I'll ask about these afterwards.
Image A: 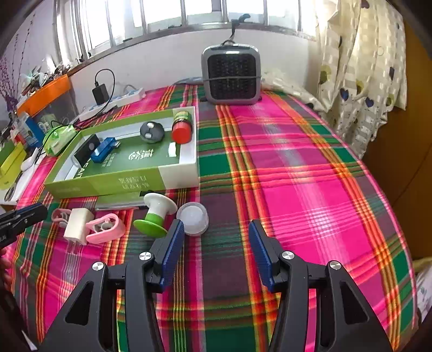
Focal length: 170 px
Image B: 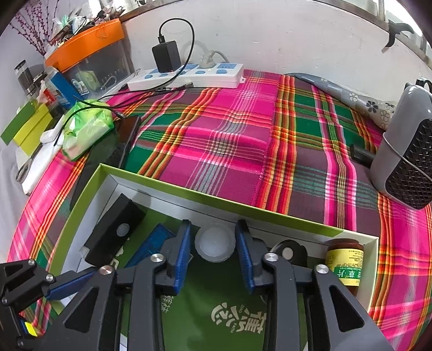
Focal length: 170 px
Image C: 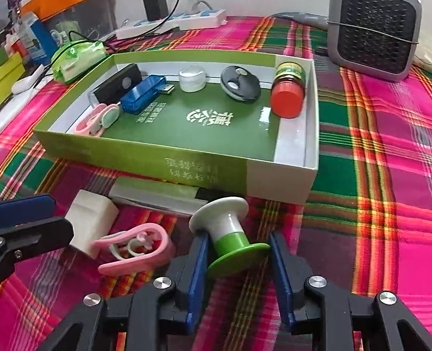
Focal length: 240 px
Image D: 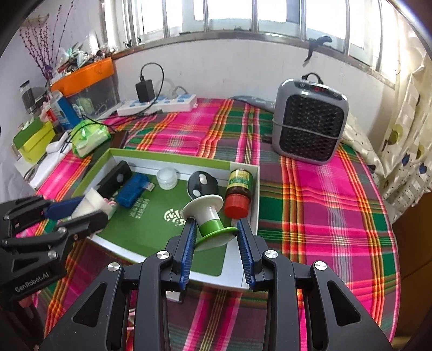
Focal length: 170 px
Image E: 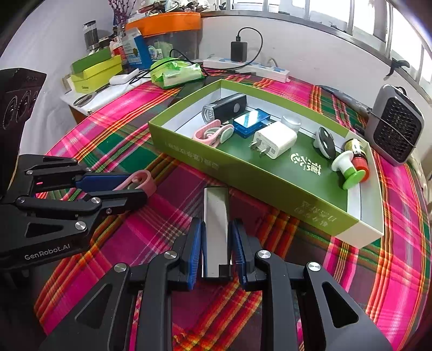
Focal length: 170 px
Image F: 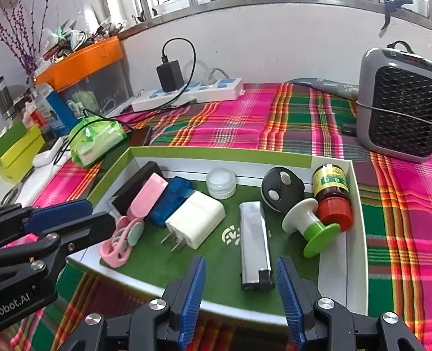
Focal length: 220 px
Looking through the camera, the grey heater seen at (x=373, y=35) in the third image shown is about eight inches away.
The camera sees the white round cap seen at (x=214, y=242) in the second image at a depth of four inches.
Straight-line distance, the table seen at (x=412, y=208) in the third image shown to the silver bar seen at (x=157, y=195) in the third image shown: seven inches.
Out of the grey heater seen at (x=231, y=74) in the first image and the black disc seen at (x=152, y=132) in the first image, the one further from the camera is the grey heater.
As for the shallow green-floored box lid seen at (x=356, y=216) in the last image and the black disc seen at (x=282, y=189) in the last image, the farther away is the black disc.
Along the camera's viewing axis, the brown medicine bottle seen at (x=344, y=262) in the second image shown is three inches out.
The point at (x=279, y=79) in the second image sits eleven inches from the camera.
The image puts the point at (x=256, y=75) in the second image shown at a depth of twelve inches.
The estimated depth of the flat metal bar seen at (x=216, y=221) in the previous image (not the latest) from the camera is five inches.
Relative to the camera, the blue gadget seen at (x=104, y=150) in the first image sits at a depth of nine inches.
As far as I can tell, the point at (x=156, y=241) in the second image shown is four inches from the camera.
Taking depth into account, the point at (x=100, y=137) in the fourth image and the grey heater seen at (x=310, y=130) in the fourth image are sixteen inches apart.
